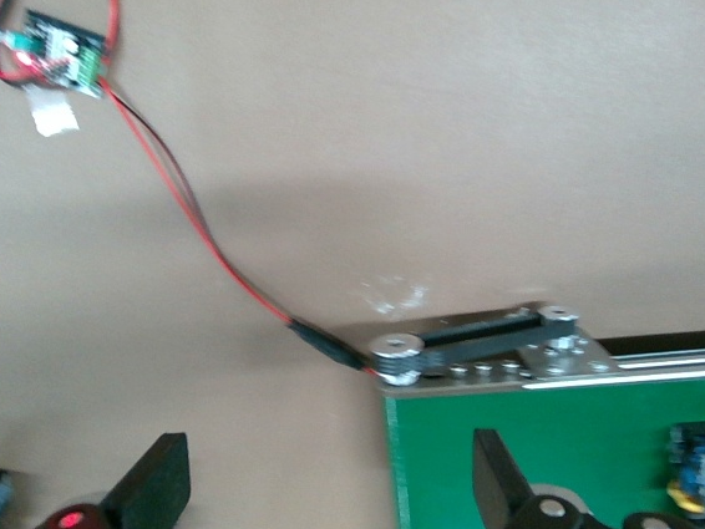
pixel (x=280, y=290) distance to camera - 33 centimeters
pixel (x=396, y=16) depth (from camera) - 28 centimeters
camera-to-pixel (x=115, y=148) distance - 31 centimeters
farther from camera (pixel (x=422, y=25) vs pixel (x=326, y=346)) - Pixel (x=326, y=346)
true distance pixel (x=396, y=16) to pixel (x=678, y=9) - 16 centimeters
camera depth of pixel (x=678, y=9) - 27 centimeters
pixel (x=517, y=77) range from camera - 28 centimeters
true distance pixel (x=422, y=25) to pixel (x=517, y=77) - 6 centimeters
